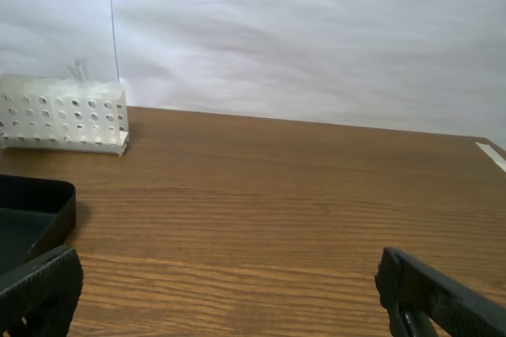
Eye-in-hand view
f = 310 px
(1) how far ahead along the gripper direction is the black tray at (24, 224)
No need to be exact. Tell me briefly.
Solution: 18 centimeters ahead.
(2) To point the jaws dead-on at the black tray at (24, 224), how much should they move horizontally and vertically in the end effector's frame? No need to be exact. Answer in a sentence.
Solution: It's 22 centimeters to the left and 13 centimeters down.
